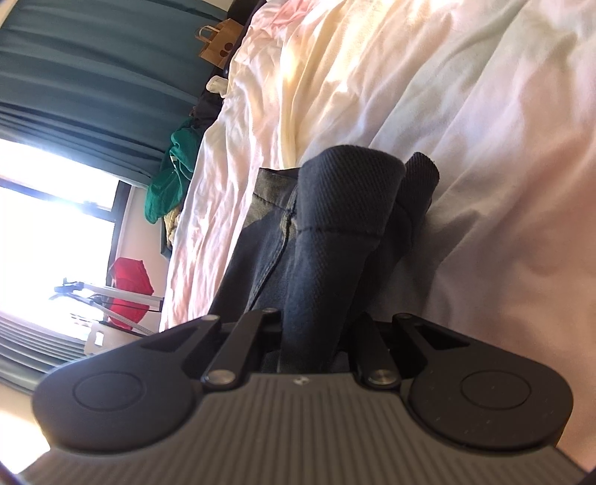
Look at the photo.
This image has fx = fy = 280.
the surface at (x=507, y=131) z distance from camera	104 millimeters
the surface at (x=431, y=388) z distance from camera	49 millimeters
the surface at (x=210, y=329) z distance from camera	80 millimeters
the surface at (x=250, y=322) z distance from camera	86 millimeters
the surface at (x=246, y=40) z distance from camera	589 millimeters
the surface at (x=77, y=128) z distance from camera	1146 millimeters
